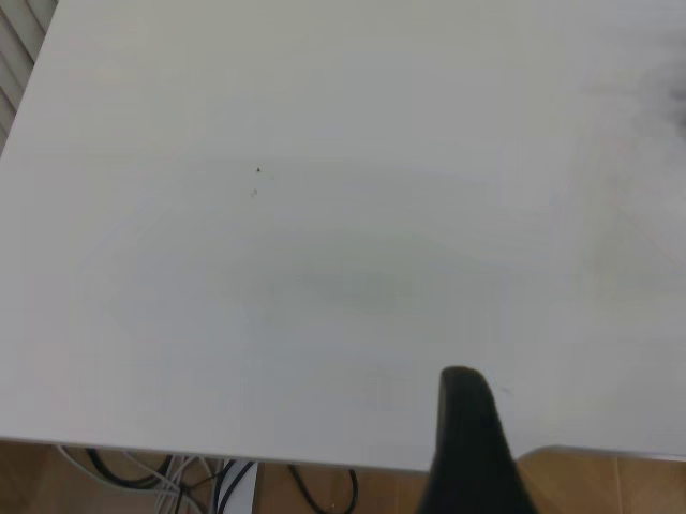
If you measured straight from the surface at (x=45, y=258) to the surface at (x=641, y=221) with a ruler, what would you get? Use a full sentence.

The real-world distance between the surface at (x=45, y=258) and the surface at (x=641, y=221) is approximately 46.9 cm.

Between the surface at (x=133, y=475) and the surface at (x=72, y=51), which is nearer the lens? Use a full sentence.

Between the surface at (x=72, y=51) and the surface at (x=133, y=475), the one that comes first in depth is the surface at (x=72, y=51).

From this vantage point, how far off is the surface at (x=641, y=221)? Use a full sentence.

From the lens, the surface at (x=641, y=221) is about 52.9 cm away.

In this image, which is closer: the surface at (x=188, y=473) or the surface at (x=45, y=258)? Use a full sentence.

Of the surface at (x=45, y=258) and the surface at (x=188, y=473), the one nearer the lens is the surface at (x=45, y=258).

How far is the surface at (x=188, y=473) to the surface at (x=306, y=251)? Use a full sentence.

The surface at (x=188, y=473) and the surface at (x=306, y=251) are 90.0 cm apart.

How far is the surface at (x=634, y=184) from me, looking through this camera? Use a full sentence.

The camera is separated from the surface at (x=634, y=184) by 54.3 cm.

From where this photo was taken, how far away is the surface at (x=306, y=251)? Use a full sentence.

The depth of the surface at (x=306, y=251) is 51.5 cm.

